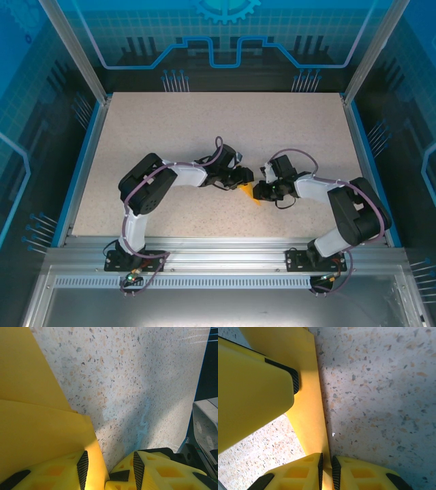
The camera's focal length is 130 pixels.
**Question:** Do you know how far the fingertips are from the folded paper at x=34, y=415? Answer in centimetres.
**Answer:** 6 cm

